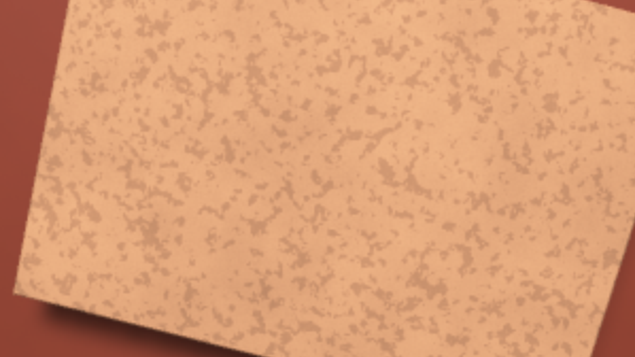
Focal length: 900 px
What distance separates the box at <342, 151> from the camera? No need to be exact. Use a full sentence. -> Measured from the camera, the box at <342, 151> is 0.32 m away.
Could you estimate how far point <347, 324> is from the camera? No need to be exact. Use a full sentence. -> As far as I can tell, point <347, 324> is 0.33 m from the camera.
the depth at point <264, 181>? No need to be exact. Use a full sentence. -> The distance from the camera to point <264, 181> is 0.32 m.
